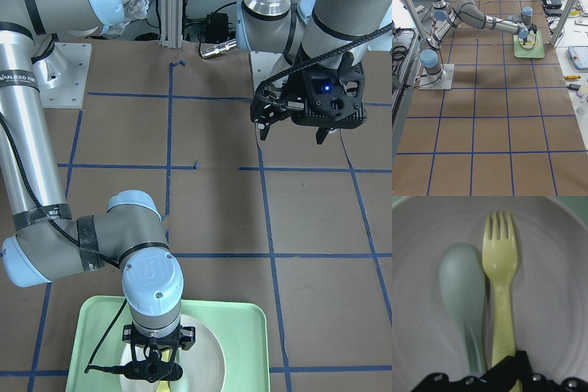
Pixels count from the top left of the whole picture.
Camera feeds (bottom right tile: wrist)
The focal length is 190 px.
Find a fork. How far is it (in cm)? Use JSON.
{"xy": [500, 277], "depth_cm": 14.5}
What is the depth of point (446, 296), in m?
0.15
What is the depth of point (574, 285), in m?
0.15
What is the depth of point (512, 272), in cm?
14.7
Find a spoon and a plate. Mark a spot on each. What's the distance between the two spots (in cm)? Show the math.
Spoon: at (461, 289), depth ≈ 14.3 cm
Plate: at (564, 298), depth ≈ 15.6 cm
Difference across the image ≈ 8.2 cm
Depth difference = 15.6 - 14.3 = 1.3 cm
Straight-line distance = sqrt(difference across the image^2 + depth difference^2) = sqrt(8.2^2 + 1.3^2) = 8.3 cm
